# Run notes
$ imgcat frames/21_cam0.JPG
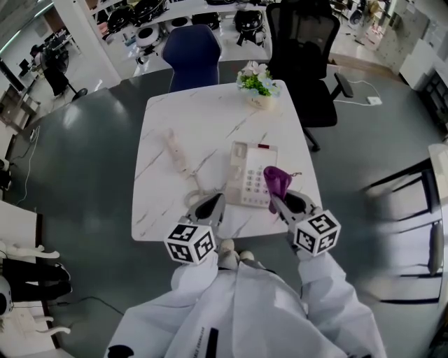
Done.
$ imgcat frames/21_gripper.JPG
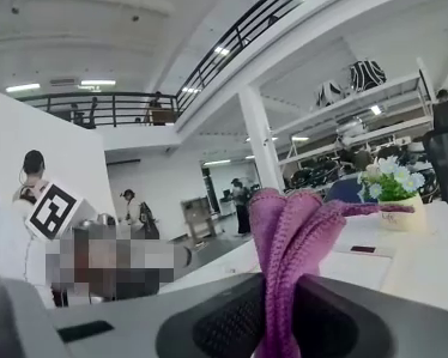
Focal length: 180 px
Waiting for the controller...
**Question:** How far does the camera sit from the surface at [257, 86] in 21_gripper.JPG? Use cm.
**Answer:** I'd estimate 251.0 cm.

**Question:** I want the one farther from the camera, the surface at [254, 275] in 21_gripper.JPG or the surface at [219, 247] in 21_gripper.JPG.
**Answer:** The surface at [219, 247] in 21_gripper.JPG, it's more distant.

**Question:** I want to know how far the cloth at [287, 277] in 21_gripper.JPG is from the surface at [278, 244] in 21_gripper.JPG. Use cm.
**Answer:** My estimate is 1.8 cm.

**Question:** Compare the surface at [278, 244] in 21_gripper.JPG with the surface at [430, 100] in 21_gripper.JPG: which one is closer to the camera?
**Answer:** The surface at [278, 244] in 21_gripper.JPG is closer.

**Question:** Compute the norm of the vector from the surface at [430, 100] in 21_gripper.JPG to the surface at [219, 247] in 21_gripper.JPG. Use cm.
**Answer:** 404.4 cm

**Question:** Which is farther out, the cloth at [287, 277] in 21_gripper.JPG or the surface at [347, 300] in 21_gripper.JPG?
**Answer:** The cloth at [287, 277] in 21_gripper.JPG is further.

